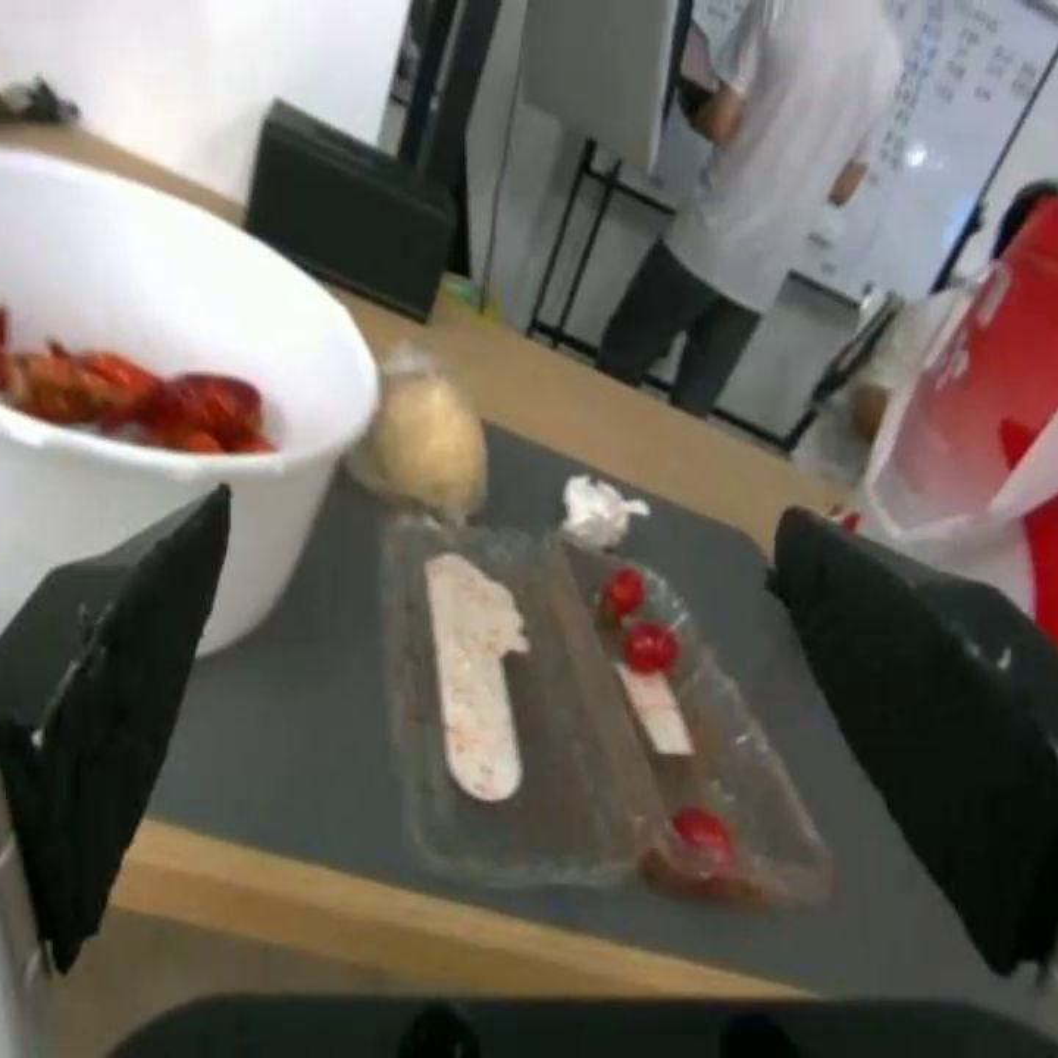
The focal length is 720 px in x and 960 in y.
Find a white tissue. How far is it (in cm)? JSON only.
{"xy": [595, 509], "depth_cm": 52.4}
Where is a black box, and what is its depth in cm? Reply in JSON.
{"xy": [341, 207], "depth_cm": 70.0}
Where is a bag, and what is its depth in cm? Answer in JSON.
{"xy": [1007, 479], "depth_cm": 41.6}
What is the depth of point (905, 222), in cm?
299.3
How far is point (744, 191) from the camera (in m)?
2.01
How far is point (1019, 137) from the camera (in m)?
2.79
